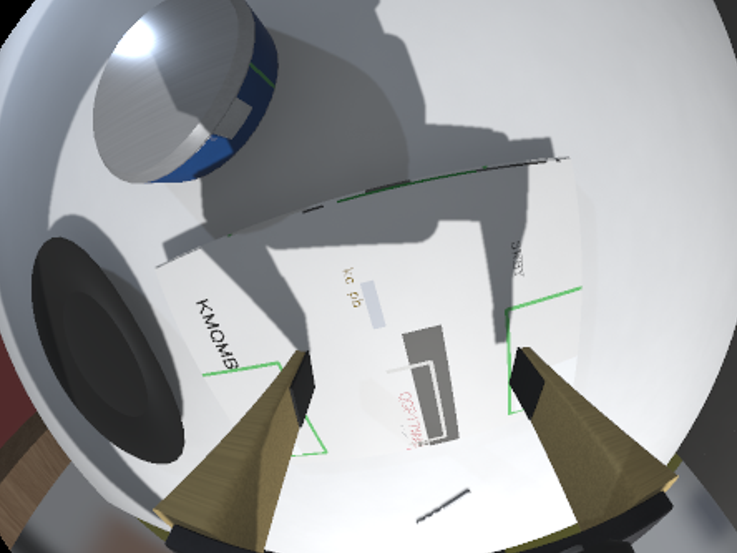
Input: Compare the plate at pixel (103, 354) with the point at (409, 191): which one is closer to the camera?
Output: In the depth comparison of the plate at pixel (103, 354) and the point at (409, 191), the closer one is the point at (409, 191).
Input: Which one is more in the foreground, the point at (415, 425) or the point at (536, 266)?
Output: Between the point at (536, 266) and the point at (415, 425), the nearer to the camera turns out to be the point at (536, 266).
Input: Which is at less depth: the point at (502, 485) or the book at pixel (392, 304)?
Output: The nearer to the camera, of the point at (502, 485) and the book at pixel (392, 304), is the book at pixel (392, 304).
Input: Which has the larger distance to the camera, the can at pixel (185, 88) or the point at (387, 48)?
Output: Between the can at pixel (185, 88) and the point at (387, 48), the one lying at greater depth is the point at (387, 48).
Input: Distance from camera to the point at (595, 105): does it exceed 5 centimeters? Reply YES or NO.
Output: YES
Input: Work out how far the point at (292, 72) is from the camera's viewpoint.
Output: The distance from the camera to the point at (292, 72) comes out to 9.6 centimeters.
